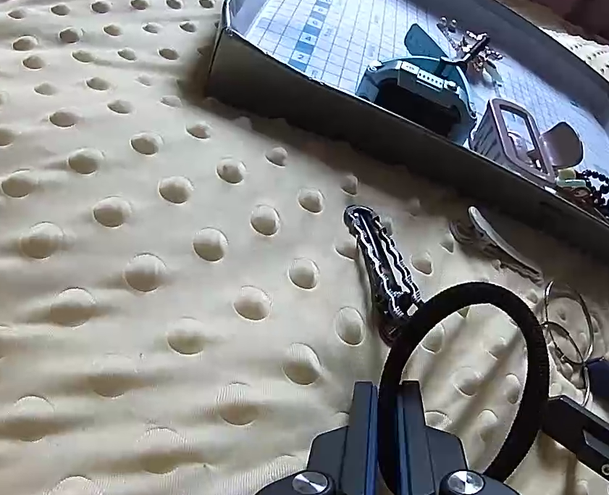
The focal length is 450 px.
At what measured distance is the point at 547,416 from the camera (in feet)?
0.468

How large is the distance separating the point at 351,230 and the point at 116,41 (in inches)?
5.30

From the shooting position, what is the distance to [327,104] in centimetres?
17.4

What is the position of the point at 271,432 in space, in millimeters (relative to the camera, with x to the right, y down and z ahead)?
(-9, 44, 100)

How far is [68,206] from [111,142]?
2.9 centimetres

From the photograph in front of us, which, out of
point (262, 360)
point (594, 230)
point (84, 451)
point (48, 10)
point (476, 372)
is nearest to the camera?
point (84, 451)

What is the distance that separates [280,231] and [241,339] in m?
0.042

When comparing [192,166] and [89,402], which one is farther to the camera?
[192,166]

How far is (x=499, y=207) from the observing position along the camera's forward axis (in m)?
0.206

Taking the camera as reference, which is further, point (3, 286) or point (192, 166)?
point (192, 166)

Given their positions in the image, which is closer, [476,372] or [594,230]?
[476,372]

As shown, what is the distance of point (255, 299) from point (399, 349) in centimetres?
4.1

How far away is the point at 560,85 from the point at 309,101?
0.325 metres

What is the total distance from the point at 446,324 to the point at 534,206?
9.9 cm

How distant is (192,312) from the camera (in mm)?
111

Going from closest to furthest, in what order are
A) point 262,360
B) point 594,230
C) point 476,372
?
1. point 262,360
2. point 476,372
3. point 594,230

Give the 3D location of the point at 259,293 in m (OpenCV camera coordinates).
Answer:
(-0.013, 0.013, 0.123)

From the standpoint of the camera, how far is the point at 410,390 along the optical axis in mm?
110

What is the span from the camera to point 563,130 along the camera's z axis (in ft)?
0.701

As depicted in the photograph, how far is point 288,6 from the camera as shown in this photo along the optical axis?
0.250 metres

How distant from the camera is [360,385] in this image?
0.115 m

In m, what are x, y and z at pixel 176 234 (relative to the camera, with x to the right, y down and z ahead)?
(-0.036, -0.004, 0.123)

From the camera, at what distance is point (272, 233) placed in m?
0.139
